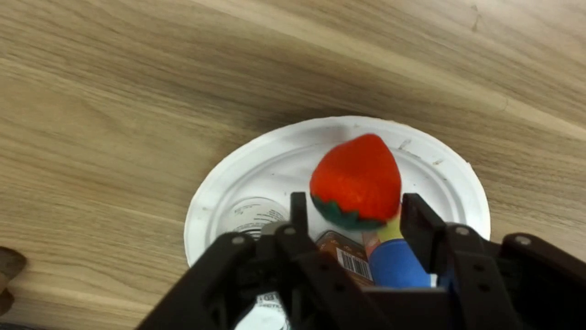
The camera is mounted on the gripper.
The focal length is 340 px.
The strawberry plush toy at 359,179 sits 14.8 centimeters from the camera.
Point 80,232 is farther from the camera than point 466,91 by 5.3 centimeters.
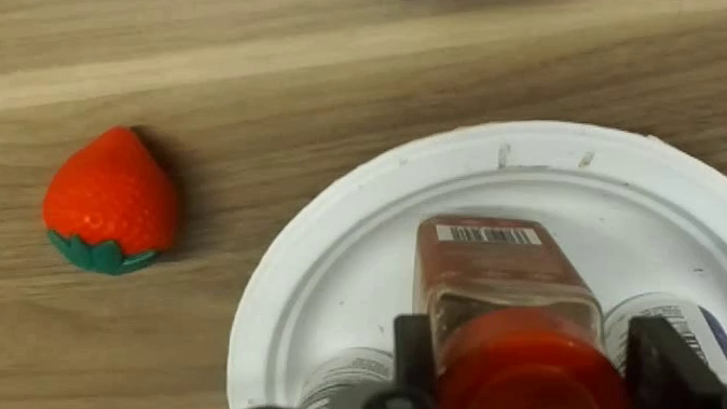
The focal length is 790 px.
The strawberry plush toy at 111,199 sits 25.5 centimeters from the camera.
